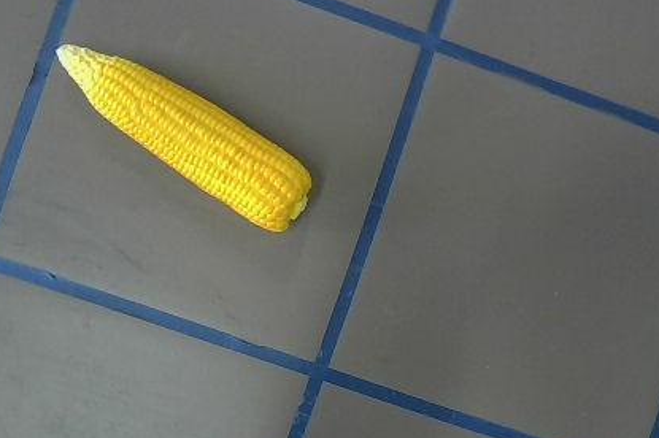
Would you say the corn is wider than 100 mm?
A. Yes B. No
B.
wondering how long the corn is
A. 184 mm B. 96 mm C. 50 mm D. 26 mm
A.
